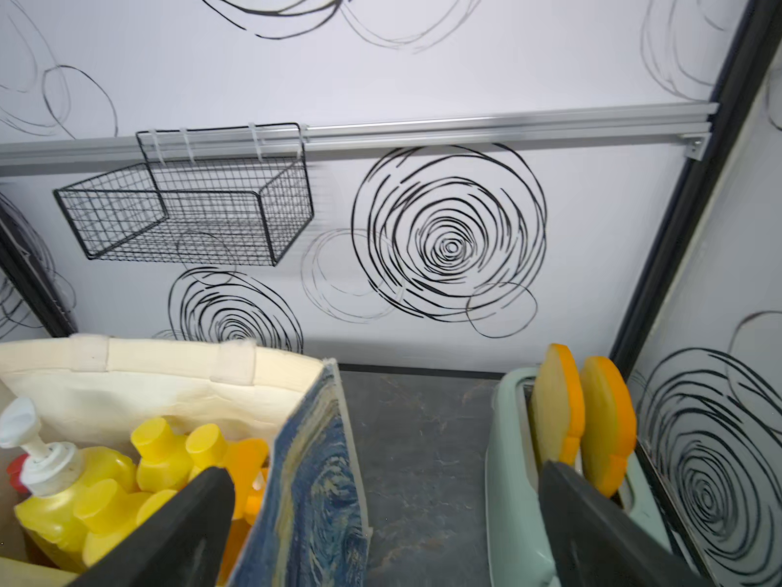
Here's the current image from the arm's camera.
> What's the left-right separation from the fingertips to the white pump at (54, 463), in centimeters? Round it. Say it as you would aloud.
Twenty-seven centimetres to the left.
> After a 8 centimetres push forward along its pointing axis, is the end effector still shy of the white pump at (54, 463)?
Yes.
